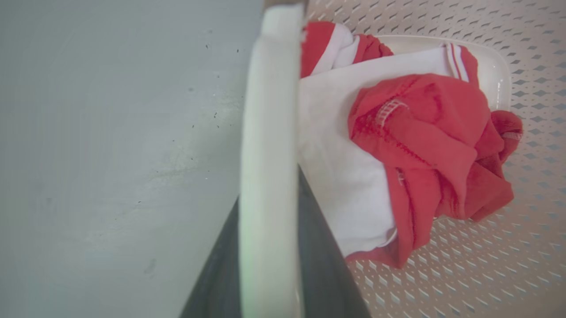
estimated depth of the point at (x=511, y=182) (inches): 9
d(the point at (x=424, y=18), the point at (x=438, y=226)) (inches): 9
the point at (x=379, y=28) → the point at (x=449, y=236) length (inches): 9
sensor-to-point at (x=227, y=147) distance (inches): 10
range to the point at (x=449, y=236) (inches): 9
direct distance the point at (x=497, y=164)–the point at (x=227, y=147) (inches): 12
